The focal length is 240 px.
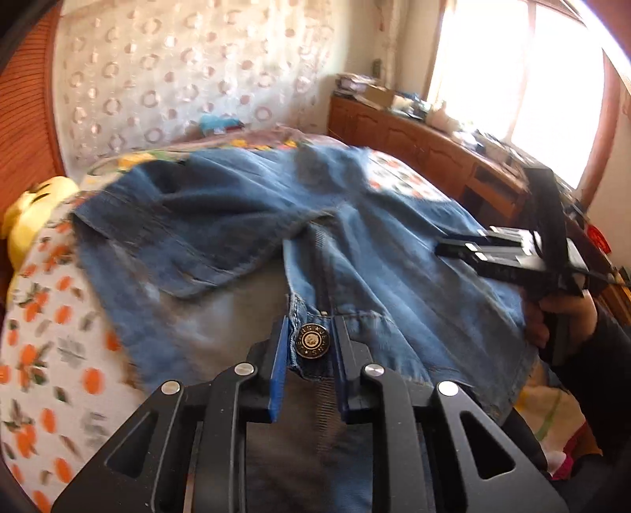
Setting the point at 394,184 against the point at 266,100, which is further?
the point at 266,100

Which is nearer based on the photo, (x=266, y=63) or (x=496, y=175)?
(x=496, y=175)

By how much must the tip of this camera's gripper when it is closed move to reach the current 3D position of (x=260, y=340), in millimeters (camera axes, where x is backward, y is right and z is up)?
(-20, -32, -14)

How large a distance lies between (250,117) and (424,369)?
6.906 ft

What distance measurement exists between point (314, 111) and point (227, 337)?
7.448ft

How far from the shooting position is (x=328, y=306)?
0.500 feet

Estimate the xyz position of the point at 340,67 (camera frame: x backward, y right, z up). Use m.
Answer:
(-1.651, 0.271, 1.807)

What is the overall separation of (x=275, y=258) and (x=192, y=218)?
0.301ft

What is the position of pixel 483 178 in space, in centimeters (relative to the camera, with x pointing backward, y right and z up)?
(-101.3, 94.4, 47.6)

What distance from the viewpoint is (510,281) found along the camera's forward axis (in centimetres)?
15.9

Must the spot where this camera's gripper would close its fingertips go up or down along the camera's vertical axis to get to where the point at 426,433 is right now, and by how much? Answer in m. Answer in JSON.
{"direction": "down", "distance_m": 0.020}

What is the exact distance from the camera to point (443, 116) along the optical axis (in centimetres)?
127.0

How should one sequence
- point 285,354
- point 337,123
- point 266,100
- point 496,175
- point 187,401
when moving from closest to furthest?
point 187,401, point 285,354, point 496,175, point 266,100, point 337,123

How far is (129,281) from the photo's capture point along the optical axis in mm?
163

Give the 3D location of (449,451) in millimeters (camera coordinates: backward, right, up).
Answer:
(-42, 37, -49)

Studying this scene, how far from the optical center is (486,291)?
191mm

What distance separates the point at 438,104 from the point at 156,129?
2130 mm

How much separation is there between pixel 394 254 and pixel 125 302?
24.0 centimetres

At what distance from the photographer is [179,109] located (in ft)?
4.519

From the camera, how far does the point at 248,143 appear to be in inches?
43.93

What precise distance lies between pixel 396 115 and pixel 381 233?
1.621m

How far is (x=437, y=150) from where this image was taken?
1205mm

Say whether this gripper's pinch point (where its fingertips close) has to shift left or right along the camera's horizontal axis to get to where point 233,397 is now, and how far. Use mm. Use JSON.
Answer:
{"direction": "left", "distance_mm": 23}

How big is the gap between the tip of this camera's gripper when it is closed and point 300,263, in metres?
0.061

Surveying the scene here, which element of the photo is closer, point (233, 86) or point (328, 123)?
point (233, 86)

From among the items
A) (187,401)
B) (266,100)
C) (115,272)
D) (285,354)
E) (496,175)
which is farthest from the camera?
(266,100)

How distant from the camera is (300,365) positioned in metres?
0.116
